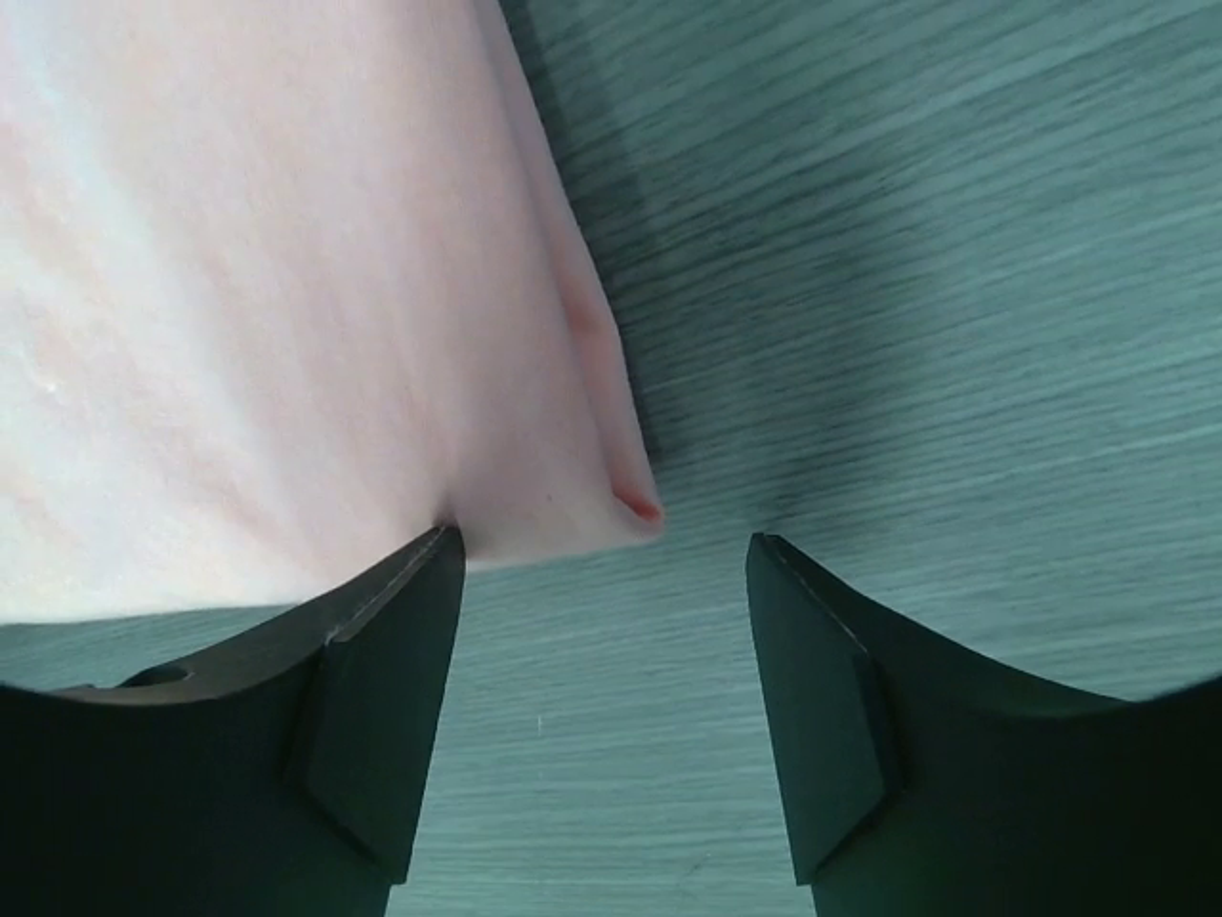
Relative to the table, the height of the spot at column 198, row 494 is 16 mm.
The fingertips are 19 mm off the table.
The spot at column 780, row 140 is 0 mm above the table.
